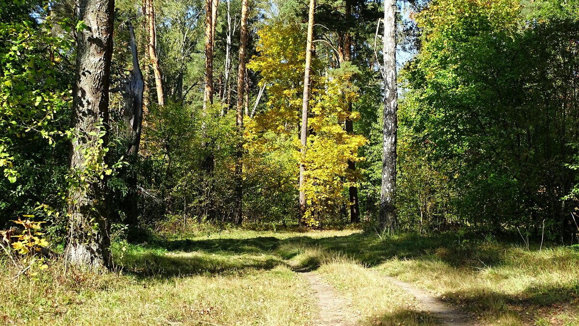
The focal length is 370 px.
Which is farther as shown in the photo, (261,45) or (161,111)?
(261,45)

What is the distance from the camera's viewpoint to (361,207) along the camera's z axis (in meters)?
32.5

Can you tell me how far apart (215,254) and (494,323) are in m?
7.20

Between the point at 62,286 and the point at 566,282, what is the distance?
6.91 meters

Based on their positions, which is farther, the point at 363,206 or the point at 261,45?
the point at 363,206

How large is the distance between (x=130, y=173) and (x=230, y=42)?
22.3 m

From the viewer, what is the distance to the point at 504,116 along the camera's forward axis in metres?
8.47

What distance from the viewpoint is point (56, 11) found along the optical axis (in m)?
17.7

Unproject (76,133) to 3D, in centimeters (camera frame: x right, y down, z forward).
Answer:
(-301, -42, 526)

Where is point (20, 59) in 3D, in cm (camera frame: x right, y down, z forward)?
(-431, -166, 595)

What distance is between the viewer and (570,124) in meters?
7.43

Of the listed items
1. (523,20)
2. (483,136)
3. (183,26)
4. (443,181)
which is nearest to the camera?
(483,136)

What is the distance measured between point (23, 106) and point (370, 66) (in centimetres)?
2759

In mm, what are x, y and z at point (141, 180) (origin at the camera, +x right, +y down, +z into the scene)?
(-4834, 558, 12094)

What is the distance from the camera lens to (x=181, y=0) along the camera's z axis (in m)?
34.2

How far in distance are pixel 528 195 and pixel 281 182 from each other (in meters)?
14.0

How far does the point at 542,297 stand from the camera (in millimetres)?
4992

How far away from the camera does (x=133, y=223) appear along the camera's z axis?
1087 centimetres

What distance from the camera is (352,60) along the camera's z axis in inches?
829

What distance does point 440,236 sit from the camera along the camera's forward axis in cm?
1041

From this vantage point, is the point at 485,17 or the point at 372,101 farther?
the point at 372,101

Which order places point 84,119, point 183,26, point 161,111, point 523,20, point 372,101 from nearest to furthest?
point 84,119 → point 161,111 → point 523,20 → point 372,101 → point 183,26

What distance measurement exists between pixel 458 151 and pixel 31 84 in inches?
394
